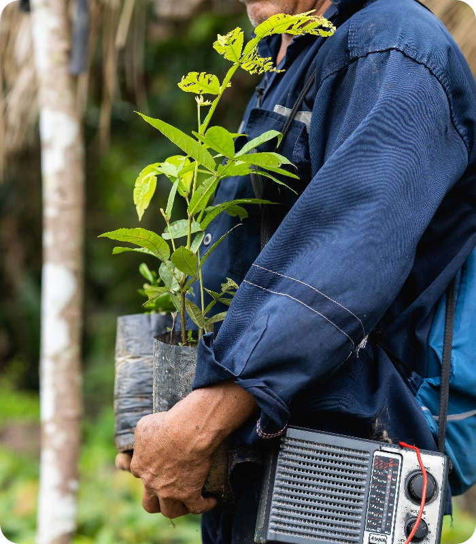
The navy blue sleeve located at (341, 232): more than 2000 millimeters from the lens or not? no
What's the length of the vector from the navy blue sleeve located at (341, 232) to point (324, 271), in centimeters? 5.3
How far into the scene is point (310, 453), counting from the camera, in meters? 1.176
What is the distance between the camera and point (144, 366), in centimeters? 150.7
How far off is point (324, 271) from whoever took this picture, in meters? 1.147
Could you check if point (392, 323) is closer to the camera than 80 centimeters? no
